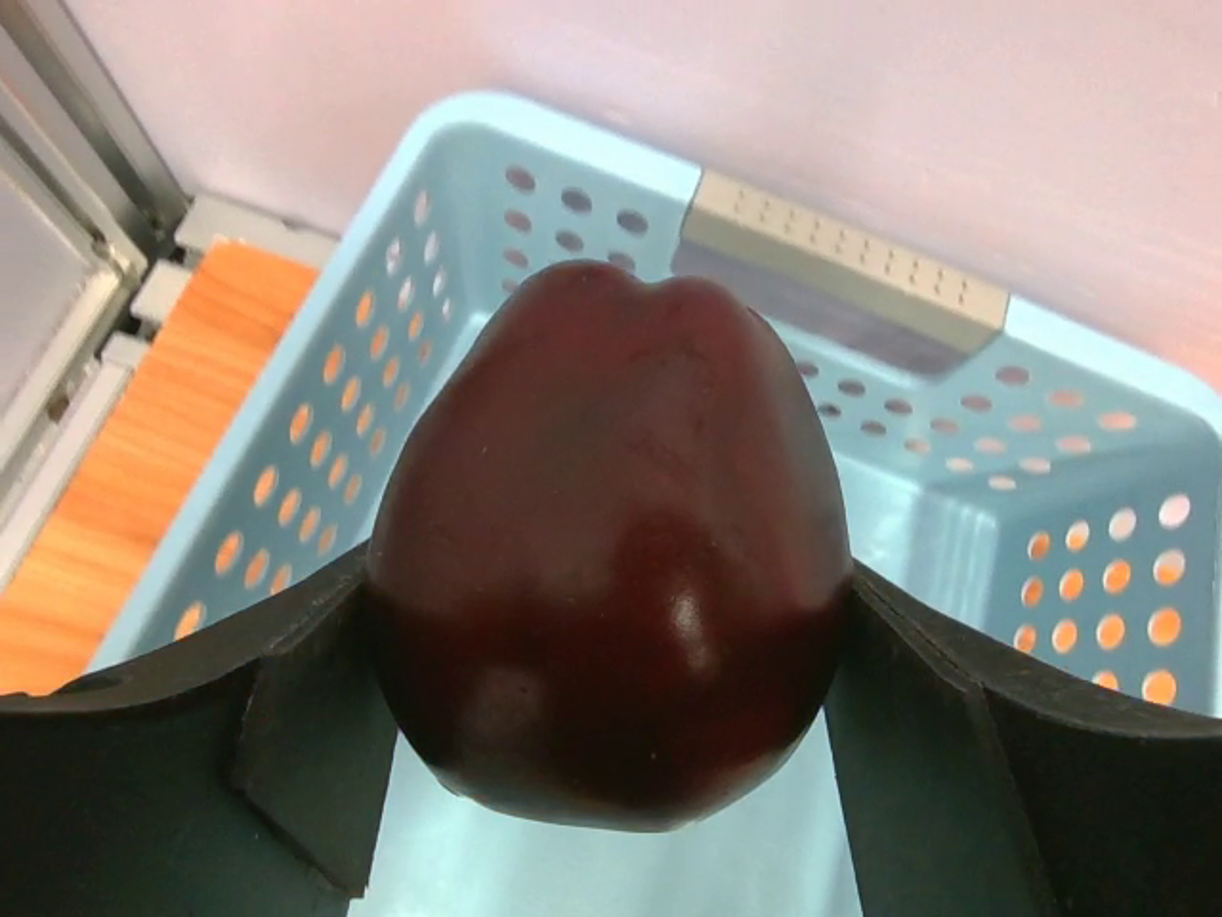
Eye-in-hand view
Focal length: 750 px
What's the minimum gripper opening that fits around the red apple located at (608,549) in meters? Round it. Return JSON.
Answer: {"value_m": 0.07}
I want to know how far the red apple located at (608,549) is from the camera. Report lengths in meters. Round it. Return JSON.
Answer: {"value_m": 0.09}
